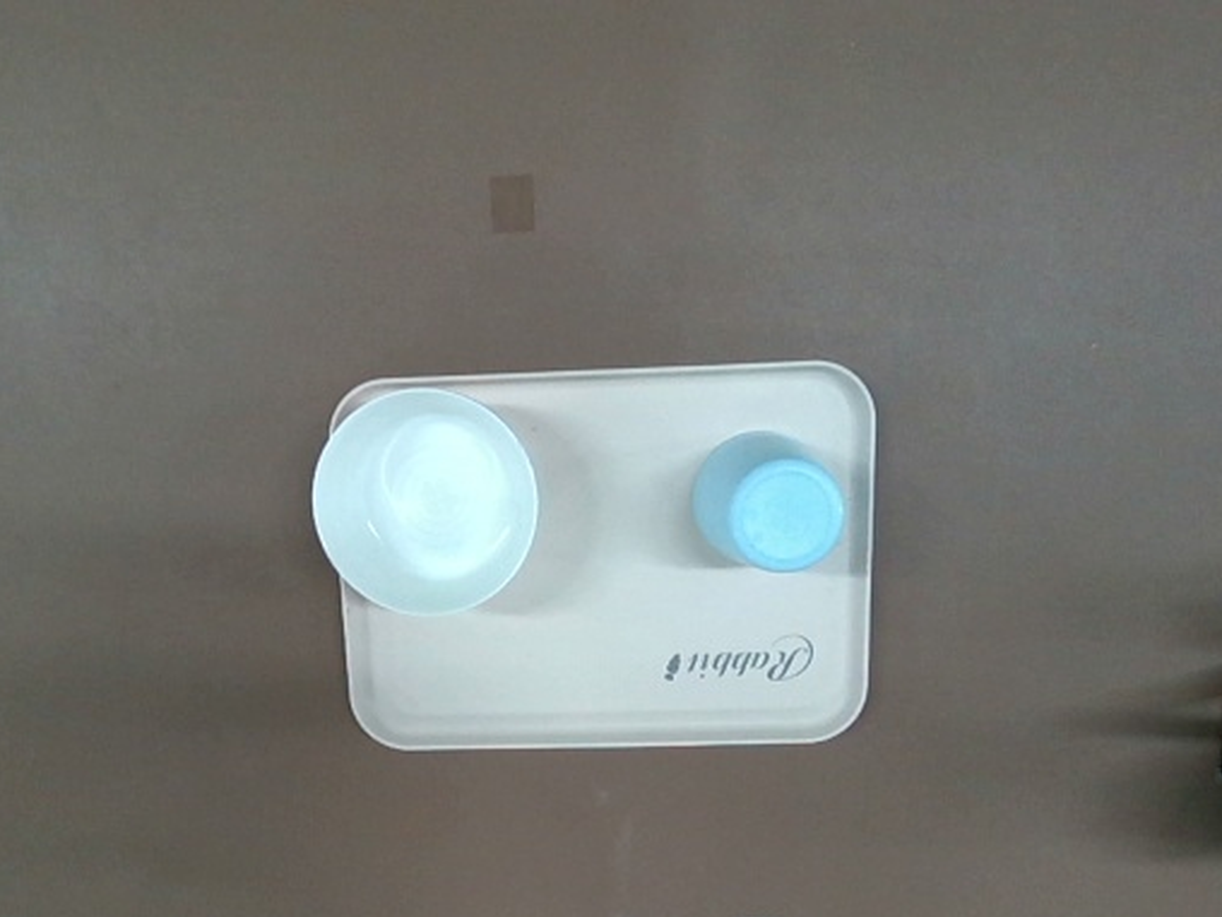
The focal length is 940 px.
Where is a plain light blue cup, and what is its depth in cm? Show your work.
Location: (768, 506)
Edge pixels: (729, 557), (805, 458)
Span in the image = √((805 - 729)² + (557 - 458)²) = 125 px
True span ≈ 6.0 cm
Depth = focal length · true span / span in the image = 940 · 6.0 / 125 = 45.1 cm
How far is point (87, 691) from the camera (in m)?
0.58
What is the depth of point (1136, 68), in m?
0.48
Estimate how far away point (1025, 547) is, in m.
0.53
